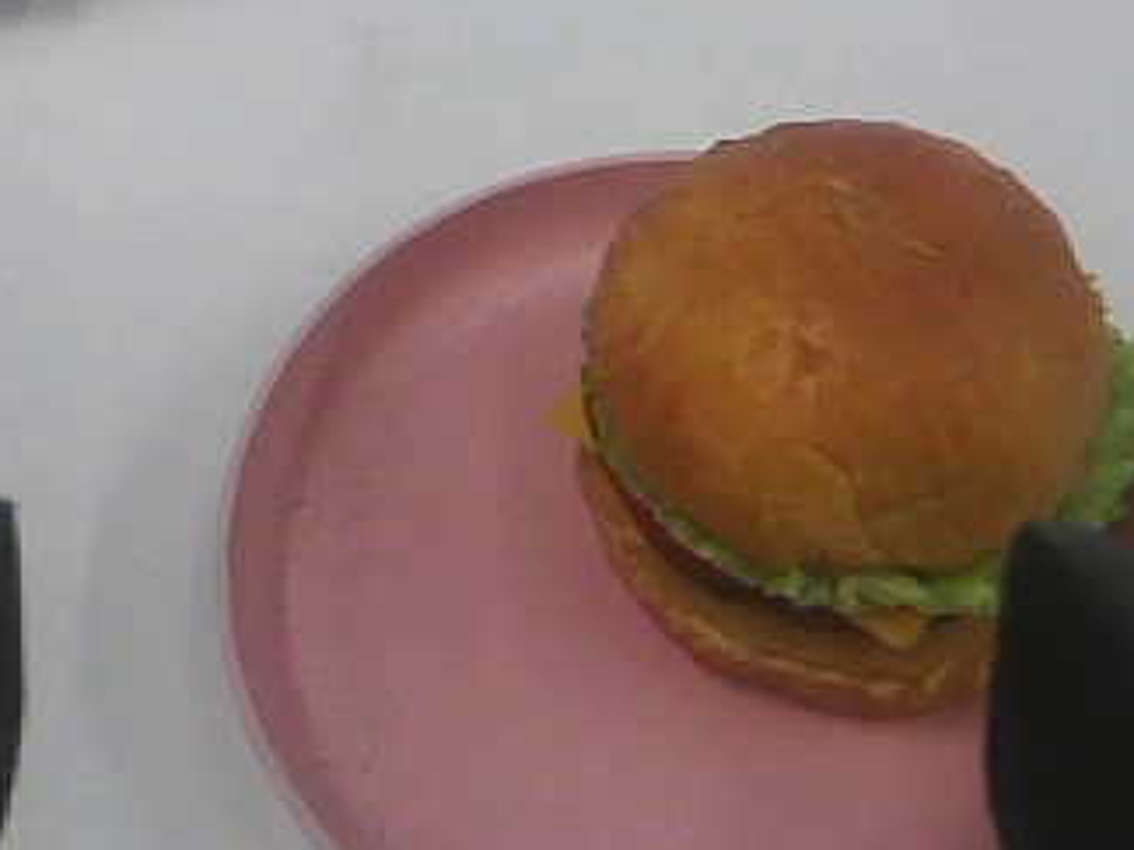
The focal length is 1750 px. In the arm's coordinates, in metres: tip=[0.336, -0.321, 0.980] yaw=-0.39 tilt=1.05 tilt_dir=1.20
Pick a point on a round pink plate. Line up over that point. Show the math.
Round pink plate: pixel (400, 683)
Where the gripper would land: below the picture
Error right in the picture ≈ -0.027 m
Error up in the picture ≈ 0.095 m
Picture right, in the arm's axes = (cos(yaw), sin(yaw)) = (cos(-0.39), sin(-0.39)) = (0.925, -0.380)
Picture up, in the arm's axes = (-sin(yaw), cos(yaw)) = (0.380, 0.925)
Move = error right · picture right + error up · picture up = -0.027 · (0.925, -0.380) + 0.095 · (0.380, 0.925) = (0.011, 0.098) m
Target = tip + move = (0.336, -0.321) + (0.011, 0.098) = (0.347, -0.223) m
Length of the move = √(0.011² + 0.098²) = 0.099 m
Lined up already (within 0.02 m)? 0.099 ≥ 0.02, so no
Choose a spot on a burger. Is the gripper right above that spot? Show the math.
Burger: pixel (852, 404)
Where the gripper would land: below the picture
Error right in the picture ≈ 0.056 m
Error up in the picture ≈ 0.108 m
Picture right, in the arm's axes = (cos(yaw), sin(yaw)) = (cos(-0.39), sin(-0.39)) = (0.925, -0.380)
Picture up, in the arm's axes = (-sin(yaw), cos(yaw)) = (0.380, 0.925)
Move = error right · picture right + error up · picture up = 0.056 · (0.925, -0.380) + 0.108 · (0.380, 0.925) = (0.093, 0.079) m
Target = tip + move = (0.336, -0.321) + (0.093, 0.079) = (0.429, -0.242) m
Length of the move = √(0.093² + 0.079²) = 0.122 m
Lined up (within 0.02 m)? 0.122 ≥ 0.02, so no
